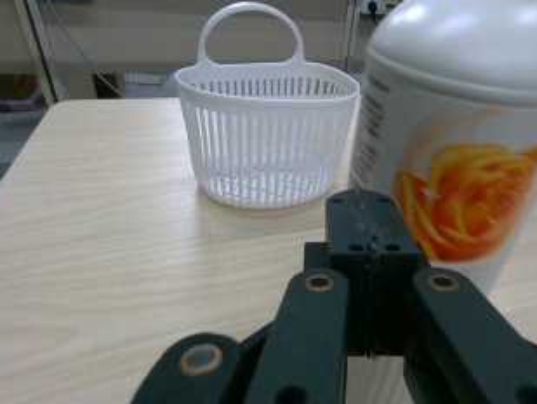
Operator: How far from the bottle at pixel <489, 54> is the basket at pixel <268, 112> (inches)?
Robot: Somewhere around 6.8 inches.
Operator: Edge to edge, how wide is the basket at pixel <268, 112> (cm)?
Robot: I'd say 14.7 centimetres.
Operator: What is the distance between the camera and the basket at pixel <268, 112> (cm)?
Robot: The camera is 25.5 centimetres from the basket at pixel <268, 112>.
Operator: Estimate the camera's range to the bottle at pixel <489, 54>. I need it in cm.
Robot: Close to 10.4 centimetres.
